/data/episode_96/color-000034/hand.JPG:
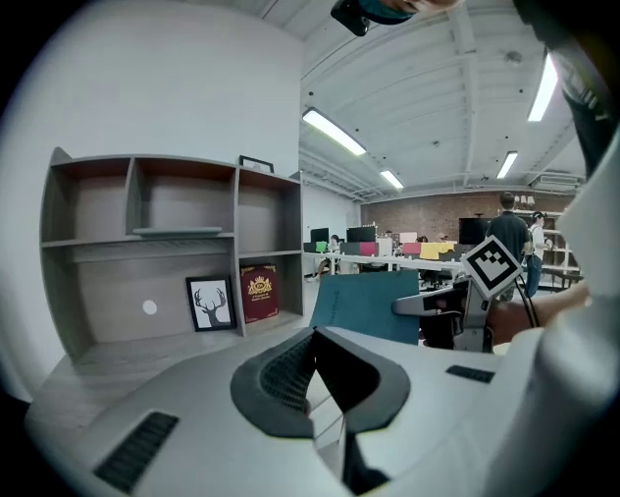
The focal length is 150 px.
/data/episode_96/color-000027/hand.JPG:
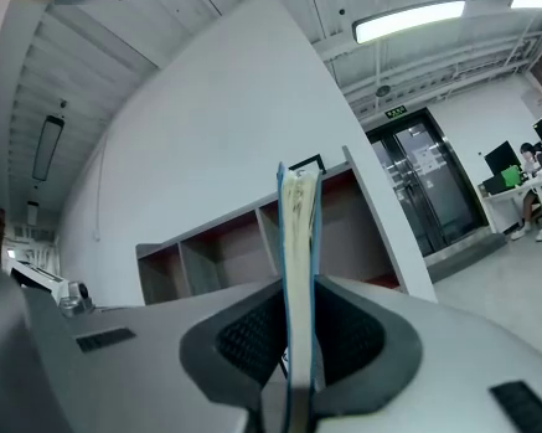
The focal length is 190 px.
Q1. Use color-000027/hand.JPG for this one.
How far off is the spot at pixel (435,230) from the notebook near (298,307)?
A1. ~3528 mm

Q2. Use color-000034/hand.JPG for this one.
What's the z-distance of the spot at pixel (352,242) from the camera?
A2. ~2738 mm

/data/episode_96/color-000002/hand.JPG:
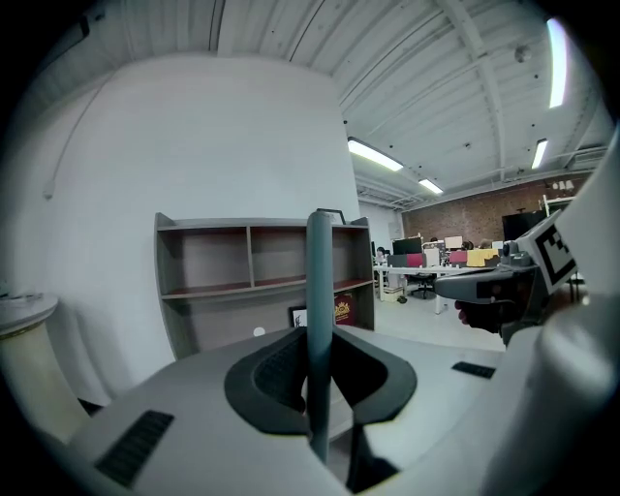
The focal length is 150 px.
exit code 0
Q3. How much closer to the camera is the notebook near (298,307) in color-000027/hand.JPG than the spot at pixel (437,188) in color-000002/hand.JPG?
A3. 2804 mm

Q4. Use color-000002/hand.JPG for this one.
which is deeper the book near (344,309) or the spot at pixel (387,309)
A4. the spot at pixel (387,309)

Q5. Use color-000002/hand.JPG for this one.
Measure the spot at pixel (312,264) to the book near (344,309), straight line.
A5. ~712 mm

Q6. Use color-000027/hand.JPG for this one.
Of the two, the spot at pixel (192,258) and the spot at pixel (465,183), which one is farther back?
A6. the spot at pixel (465,183)

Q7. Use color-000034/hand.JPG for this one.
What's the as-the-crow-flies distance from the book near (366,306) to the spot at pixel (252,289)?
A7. ~436 mm

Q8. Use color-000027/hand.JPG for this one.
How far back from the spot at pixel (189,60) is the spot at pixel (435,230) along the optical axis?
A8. ~1364 mm

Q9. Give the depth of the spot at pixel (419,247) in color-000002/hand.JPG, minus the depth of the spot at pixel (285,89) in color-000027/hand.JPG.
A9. 1645 mm

